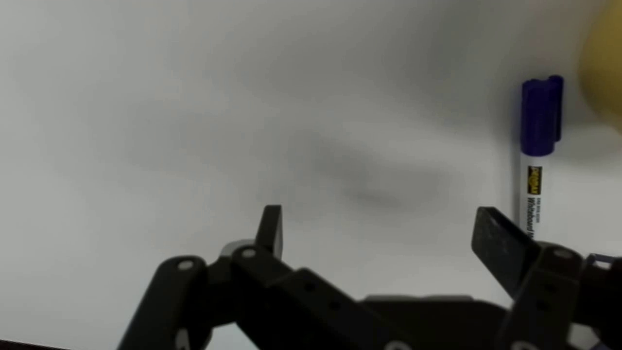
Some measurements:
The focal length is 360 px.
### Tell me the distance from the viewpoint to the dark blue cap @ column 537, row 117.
17.7 centimetres

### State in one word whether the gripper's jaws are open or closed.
Open

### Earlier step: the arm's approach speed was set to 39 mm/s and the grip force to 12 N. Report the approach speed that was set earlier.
39 mm/s

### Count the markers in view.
One marker

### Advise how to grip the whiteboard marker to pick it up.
Across its barrel, gently

